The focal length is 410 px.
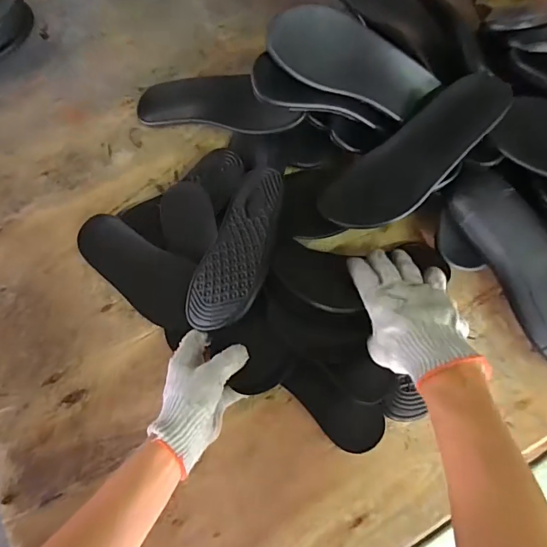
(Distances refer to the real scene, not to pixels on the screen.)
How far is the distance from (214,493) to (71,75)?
635mm

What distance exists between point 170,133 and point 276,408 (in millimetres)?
413

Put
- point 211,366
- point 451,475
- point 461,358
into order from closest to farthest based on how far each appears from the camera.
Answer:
1. point 451,475
2. point 461,358
3. point 211,366

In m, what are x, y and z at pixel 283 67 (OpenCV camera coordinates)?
(0.011, -0.247, 0.484)

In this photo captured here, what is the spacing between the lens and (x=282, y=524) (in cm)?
45.7

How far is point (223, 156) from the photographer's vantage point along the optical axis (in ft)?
1.79

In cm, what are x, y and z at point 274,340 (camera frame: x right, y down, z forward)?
(0.0, 7.5, 47.4)

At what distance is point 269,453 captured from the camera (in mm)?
476

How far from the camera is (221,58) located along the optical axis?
65.4 centimetres

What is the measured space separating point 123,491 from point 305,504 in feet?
0.67

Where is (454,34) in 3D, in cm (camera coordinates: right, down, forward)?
(24.4, -32.7, 56.9)

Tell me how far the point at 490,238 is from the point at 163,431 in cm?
42.7

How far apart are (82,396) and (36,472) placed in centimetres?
9.1

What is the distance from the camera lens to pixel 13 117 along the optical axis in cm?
58.3

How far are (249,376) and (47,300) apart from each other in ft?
0.92

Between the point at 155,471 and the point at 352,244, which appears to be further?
the point at 352,244

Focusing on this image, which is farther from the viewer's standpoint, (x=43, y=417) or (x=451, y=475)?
(x=43, y=417)

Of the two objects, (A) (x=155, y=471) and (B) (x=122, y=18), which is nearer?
(A) (x=155, y=471)

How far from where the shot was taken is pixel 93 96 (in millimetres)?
609

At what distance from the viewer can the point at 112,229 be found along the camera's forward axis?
1.699 feet

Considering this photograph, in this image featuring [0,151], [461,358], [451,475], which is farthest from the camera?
[0,151]

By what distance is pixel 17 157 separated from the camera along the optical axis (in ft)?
1.88

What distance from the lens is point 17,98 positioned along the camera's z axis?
59.7cm
